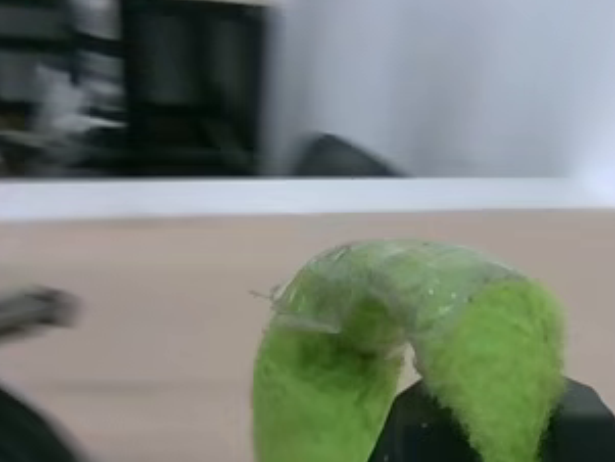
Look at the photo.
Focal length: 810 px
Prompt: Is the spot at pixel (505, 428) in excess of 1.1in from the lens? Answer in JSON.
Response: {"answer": true}

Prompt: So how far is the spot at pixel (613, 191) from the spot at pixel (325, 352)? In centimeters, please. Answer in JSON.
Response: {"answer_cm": 87.9}

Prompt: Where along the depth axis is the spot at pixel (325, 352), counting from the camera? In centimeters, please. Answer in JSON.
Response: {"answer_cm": 12.2}

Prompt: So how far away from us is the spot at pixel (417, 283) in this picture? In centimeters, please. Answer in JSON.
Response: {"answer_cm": 8.6}

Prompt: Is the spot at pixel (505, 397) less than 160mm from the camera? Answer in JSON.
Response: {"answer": true}

